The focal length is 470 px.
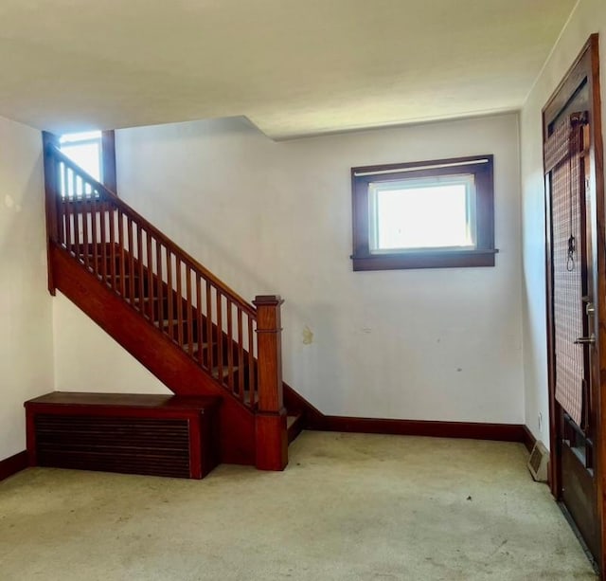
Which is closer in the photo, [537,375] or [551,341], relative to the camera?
[551,341]

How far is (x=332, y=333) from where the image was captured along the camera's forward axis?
12.7 feet

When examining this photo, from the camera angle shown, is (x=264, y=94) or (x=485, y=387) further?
(x=485, y=387)

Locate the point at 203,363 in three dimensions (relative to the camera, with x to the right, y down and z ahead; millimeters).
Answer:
(-694, 507, 3271)

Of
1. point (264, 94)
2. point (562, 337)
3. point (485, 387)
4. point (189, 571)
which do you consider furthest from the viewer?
point (485, 387)

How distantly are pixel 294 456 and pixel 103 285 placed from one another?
183 centimetres

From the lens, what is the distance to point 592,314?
189cm

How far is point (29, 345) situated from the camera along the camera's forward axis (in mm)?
3346

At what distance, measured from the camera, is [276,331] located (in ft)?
10.0

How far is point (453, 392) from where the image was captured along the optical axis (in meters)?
3.64

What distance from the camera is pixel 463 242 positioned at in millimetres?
3600

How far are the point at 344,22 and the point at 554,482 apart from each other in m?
2.58

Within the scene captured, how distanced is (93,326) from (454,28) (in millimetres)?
2981

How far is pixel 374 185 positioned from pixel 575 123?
182 cm

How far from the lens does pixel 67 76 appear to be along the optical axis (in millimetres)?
2564

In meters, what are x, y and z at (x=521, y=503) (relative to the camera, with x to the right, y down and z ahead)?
(1.18, 1.15, 2.54)

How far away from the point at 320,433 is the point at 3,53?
10.5 feet

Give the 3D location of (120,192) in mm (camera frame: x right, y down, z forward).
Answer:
(-1653, -885, 4270)

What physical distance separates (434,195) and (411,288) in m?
0.74

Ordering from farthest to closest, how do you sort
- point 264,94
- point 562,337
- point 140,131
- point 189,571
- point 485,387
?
point 140,131
point 485,387
point 264,94
point 562,337
point 189,571

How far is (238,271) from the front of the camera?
4.07 metres

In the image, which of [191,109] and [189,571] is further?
[191,109]

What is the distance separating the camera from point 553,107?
7.88 feet
